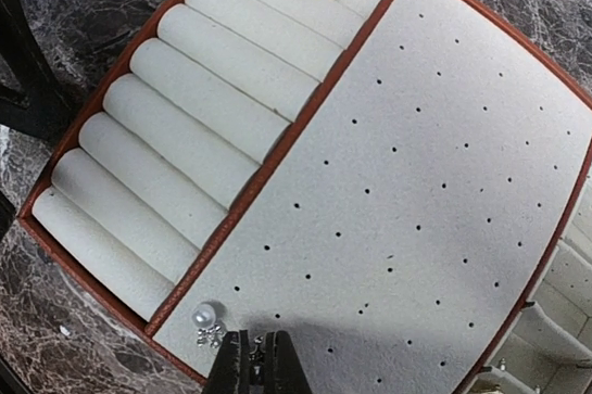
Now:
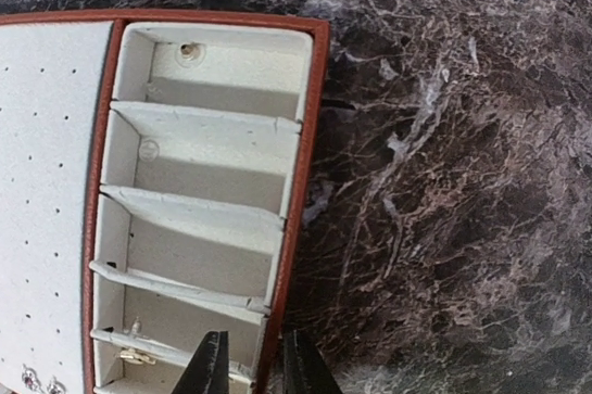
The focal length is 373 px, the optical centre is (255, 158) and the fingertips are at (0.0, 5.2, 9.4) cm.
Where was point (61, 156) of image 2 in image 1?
[544, 198]
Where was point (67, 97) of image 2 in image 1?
[561, 151]
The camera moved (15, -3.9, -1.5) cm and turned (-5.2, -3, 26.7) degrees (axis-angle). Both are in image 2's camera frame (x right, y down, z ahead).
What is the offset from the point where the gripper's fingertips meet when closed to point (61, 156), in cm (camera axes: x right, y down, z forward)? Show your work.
Same point in image 1: (544, 198)
Lens distortion: too large to triangulate
Depth by eye: about 10.3 cm
Right of the camera: about -5.9 cm
Down from the camera: about 0.0 cm
From the fingertips = (right, down, depth) - fingertips = (-5.9, 0.0, 10.3) - (0.0, 5.2, 9.4) = (-5.9, -5.2, 0.9) cm
Would the fingertips close on that exact spot? no
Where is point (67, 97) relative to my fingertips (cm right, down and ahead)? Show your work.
Same point in image 1: (561, 151)
Lens distortion: too large to triangulate
Depth by eye: about 10.3 cm
Right of the camera: about -5.7 cm
Down from the camera: about -1.9 cm
From the fingertips = (right, down, depth) - fingertips = (-5.7, -1.9, 10.3) - (0.0, 5.2, 9.4) = (-5.7, -7.1, 0.9) cm
Would the fingertips close on that exact spot? no
